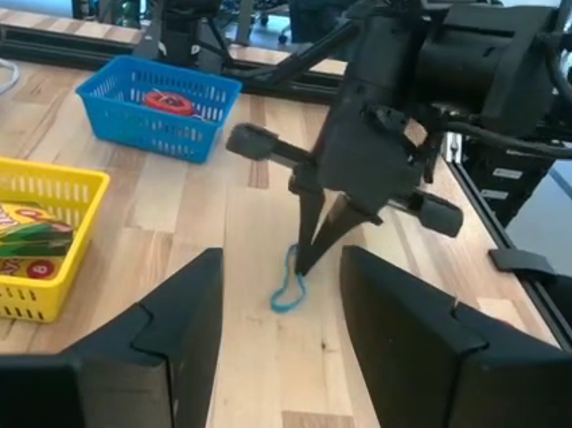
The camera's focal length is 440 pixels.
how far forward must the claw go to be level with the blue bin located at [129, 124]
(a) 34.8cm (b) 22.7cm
a
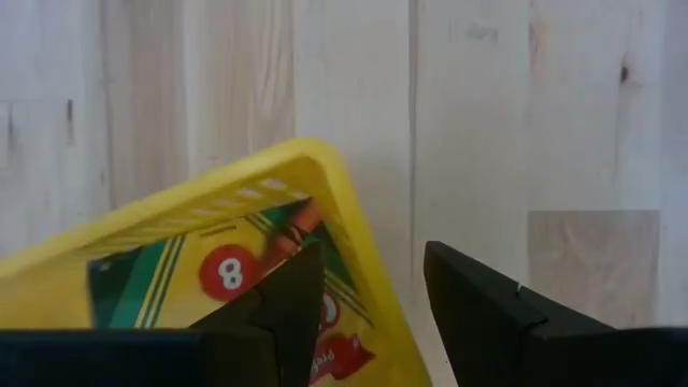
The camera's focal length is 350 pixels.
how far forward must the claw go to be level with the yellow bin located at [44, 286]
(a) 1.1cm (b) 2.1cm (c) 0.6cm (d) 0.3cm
b
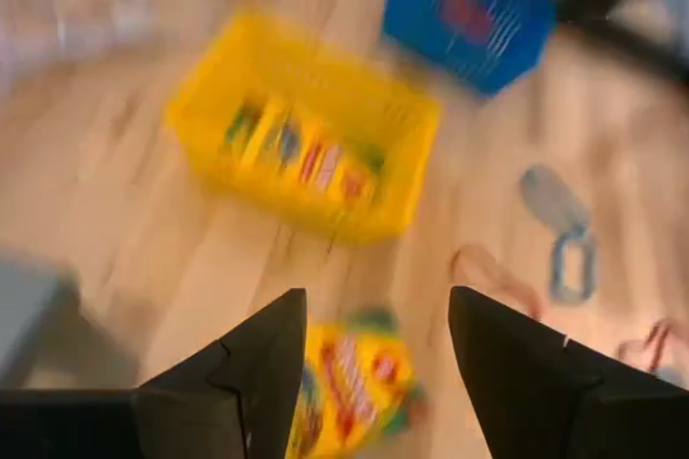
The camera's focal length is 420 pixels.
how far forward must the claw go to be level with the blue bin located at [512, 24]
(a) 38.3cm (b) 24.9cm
a
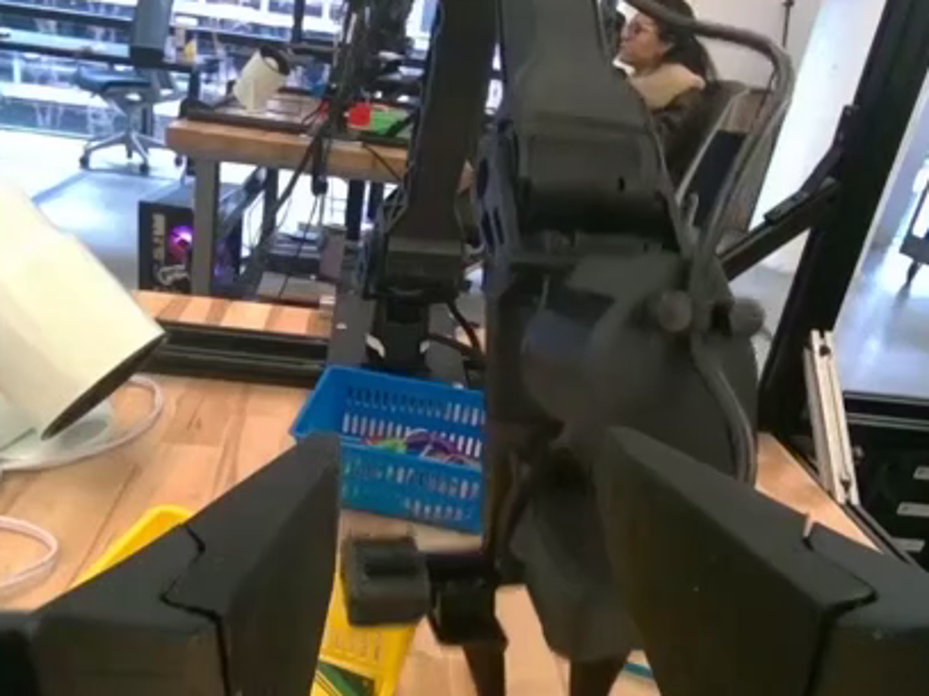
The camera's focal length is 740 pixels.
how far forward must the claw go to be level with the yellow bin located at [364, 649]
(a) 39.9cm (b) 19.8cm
b
